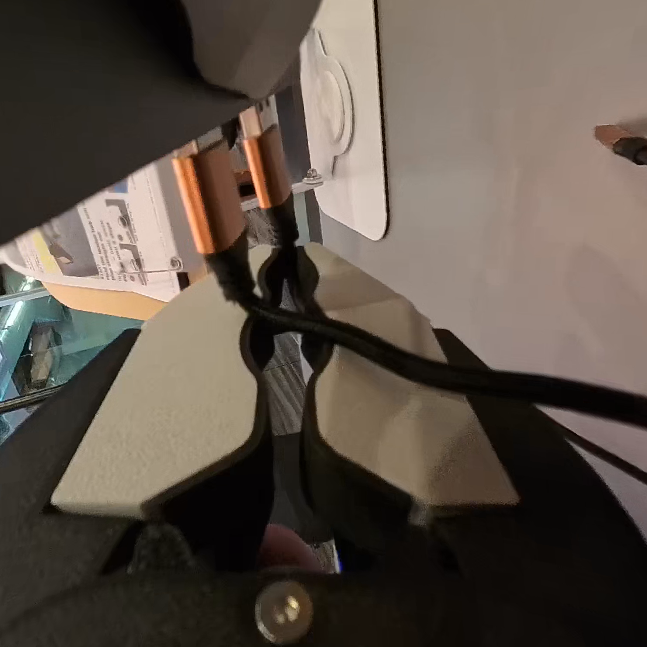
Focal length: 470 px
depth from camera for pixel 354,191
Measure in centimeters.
About 43.4 cm.
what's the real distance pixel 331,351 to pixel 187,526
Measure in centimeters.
About 3.9 cm.
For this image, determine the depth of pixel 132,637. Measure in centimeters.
About 4.9 cm.
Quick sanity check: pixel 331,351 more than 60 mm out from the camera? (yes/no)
Yes.
